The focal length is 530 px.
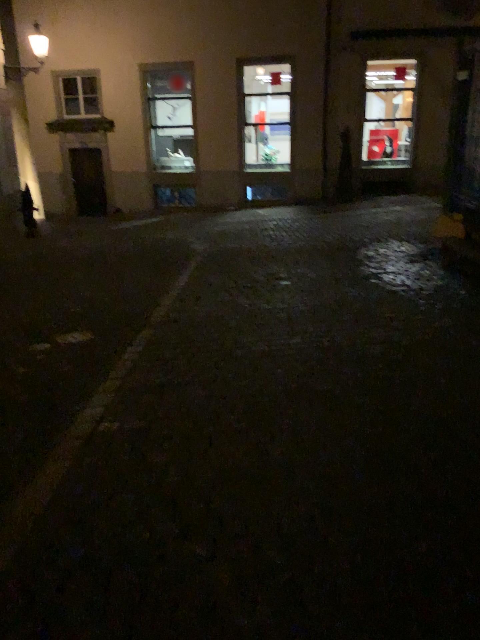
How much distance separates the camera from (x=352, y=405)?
3.18 meters

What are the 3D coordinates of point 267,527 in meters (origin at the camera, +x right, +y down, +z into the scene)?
(0.12, 0.87, 2.16)

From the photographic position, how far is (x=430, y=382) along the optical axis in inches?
134

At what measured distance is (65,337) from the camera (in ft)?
15.7

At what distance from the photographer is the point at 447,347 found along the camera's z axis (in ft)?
13.1

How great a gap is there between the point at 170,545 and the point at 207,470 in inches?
22.4

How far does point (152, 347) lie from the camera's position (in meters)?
4.51

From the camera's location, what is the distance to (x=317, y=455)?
105 inches

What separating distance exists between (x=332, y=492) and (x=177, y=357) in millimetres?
2133

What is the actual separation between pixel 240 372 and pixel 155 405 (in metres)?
0.71

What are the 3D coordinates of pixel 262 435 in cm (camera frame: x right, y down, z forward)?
(13, 67, 291)

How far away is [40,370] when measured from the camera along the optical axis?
160 inches

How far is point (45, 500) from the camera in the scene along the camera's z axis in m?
2.45

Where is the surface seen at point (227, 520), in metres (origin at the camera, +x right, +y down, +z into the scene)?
(-0.05, 0.87, 2.22)

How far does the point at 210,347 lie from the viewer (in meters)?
4.40
